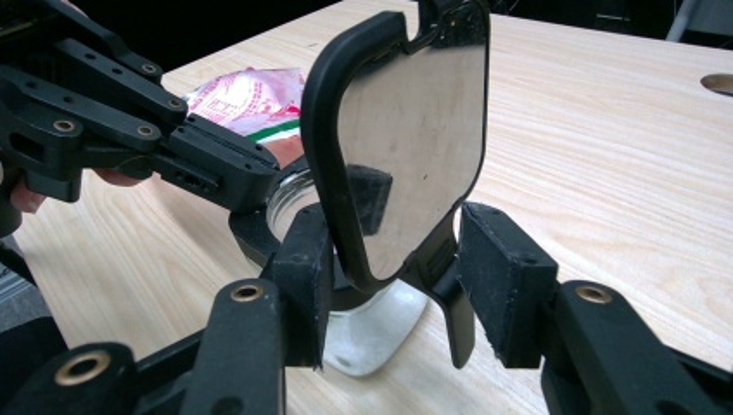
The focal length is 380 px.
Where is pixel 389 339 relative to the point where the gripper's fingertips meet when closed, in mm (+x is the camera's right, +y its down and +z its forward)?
(4, 63, 85)

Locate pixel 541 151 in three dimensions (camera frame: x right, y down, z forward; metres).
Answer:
(0.142, -0.045, 0.302)

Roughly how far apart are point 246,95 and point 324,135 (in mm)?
294

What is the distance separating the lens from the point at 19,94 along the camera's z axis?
0.380ft

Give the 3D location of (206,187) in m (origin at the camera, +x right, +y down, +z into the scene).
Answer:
(-0.060, -0.007, 0.141)

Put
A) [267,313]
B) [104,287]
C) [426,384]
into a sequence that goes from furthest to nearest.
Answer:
1. [104,287]
2. [426,384]
3. [267,313]

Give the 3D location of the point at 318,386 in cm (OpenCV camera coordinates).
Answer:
(-2.3, 8.9, 18.6)

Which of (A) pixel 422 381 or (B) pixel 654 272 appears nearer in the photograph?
(A) pixel 422 381

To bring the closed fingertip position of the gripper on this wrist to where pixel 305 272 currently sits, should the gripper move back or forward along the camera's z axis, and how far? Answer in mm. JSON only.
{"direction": "back", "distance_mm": 47}

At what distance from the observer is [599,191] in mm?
264

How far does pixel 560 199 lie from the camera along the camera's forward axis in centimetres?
26.1

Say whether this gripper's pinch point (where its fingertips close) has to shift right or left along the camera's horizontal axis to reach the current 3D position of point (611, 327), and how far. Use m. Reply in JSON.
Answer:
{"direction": "right", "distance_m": 0.029}

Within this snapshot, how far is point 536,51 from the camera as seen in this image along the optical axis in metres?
0.437

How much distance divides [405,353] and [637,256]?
0.151 metres

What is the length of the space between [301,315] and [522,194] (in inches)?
9.35

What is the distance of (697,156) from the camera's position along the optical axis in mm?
281

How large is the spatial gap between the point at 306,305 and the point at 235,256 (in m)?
0.201

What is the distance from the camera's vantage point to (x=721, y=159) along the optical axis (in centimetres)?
27.6

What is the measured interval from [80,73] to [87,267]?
0.563 ft

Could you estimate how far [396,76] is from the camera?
72mm

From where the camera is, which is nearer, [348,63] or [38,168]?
[348,63]

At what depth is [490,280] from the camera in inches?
3.14

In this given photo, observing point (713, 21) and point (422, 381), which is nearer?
point (422, 381)

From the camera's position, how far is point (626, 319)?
0.060 meters

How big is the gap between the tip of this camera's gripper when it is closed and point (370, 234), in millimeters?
33

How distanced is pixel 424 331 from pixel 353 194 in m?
0.149

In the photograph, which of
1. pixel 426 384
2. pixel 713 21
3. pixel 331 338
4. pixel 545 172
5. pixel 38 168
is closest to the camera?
pixel 38 168
